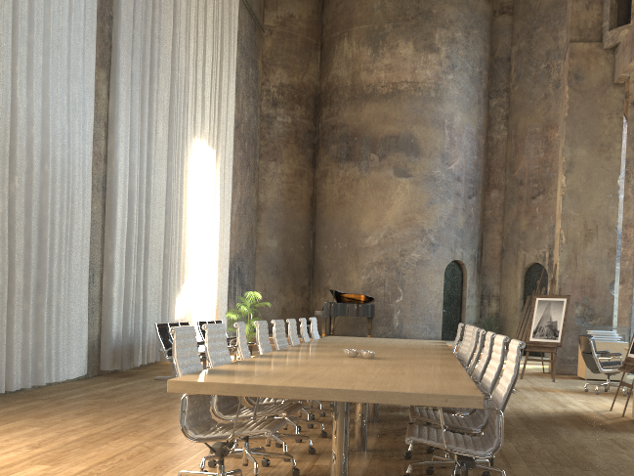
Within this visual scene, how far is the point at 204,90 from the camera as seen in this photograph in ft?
58.7

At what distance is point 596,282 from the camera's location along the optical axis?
1685 centimetres

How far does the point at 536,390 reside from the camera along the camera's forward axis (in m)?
13.1

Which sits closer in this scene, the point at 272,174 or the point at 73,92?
the point at 73,92

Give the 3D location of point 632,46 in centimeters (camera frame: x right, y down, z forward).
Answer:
(557, -335, 1573)

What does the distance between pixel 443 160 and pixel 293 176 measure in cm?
433

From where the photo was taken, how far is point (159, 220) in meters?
15.0

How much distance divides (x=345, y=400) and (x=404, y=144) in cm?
2023

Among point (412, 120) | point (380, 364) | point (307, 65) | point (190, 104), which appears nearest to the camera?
point (380, 364)

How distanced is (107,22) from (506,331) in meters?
15.6

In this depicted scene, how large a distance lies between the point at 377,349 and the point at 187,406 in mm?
4057

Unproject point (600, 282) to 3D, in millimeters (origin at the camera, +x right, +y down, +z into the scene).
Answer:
(5535, 886, 16842)

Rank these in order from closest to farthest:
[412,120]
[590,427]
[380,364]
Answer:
1. [380,364]
2. [590,427]
3. [412,120]

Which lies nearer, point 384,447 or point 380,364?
point 380,364

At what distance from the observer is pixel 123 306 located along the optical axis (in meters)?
13.4

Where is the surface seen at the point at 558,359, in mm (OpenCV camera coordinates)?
(4760, 2387, 16818)

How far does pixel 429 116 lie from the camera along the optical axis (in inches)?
951

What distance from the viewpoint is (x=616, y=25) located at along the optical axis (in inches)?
723

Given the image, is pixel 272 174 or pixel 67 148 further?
pixel 272 174

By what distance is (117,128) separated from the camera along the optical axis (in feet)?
42.9

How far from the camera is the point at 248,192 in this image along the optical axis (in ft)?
76.8

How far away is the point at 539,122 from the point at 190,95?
11415 mm

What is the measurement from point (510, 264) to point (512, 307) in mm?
1249
